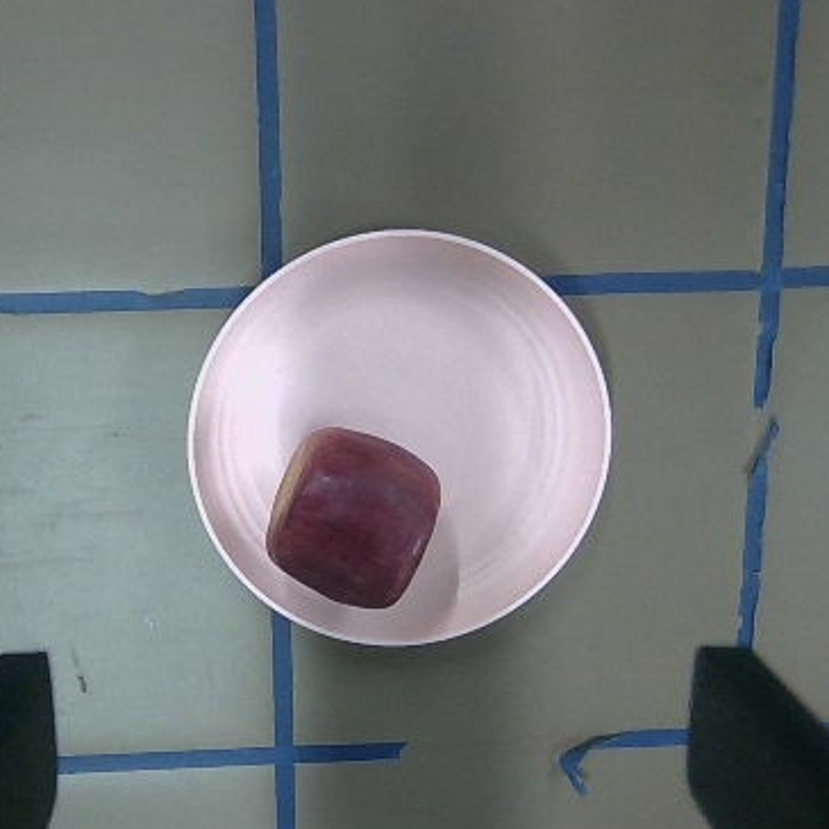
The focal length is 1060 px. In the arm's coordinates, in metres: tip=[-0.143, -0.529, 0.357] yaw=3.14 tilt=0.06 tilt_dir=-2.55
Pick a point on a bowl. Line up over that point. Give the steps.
Bowl: at (414, 337)
Spot straight below the gripper: (298, 371)
Offset right in the image ≈ 0.056 m
Offset up in the image ≈ 0.016 m
Image right, in the arm's axes = (cos(yaw), sin(yaw)) = (cos(3.14), sin(3.14)) = (-1.000, 0.002)
Image up, in the arm's axes = (-sin(yaw), cos(yaw)) = (-0.002, -1.000)
Move = offset right · image right + offset up · image up = 0.056 · (-1.000, 0.002) + 0.016 · (-0.002, -1.000) = (-0.056, -0.016) m
New position = tip + move = (-0.143, -0.529) + (-0.056, -0.016) = (-0.199, -0.545) m
Distance to move = √((-0.056)² + (-0.016)²) = 0.058 m
Lined up already (within 0.02 m)? 0.058 ≥ 0.02, so no
